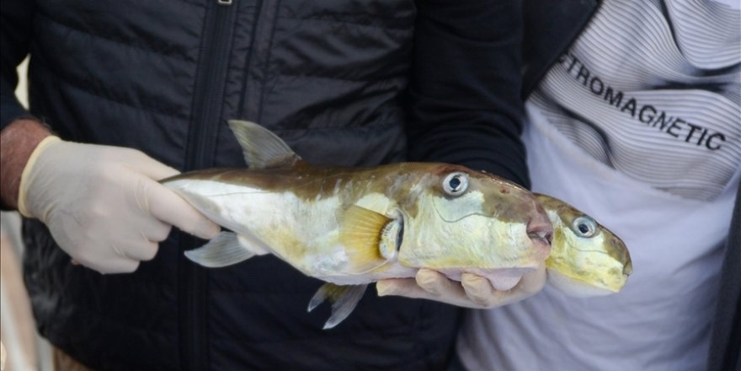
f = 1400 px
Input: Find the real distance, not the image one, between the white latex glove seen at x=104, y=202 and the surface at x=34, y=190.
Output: 0.08 m
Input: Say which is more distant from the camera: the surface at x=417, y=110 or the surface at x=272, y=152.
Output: The surface at x=417, y=110
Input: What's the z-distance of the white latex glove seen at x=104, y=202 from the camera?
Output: 1.17 m
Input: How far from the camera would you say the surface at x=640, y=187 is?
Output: 1.26 m
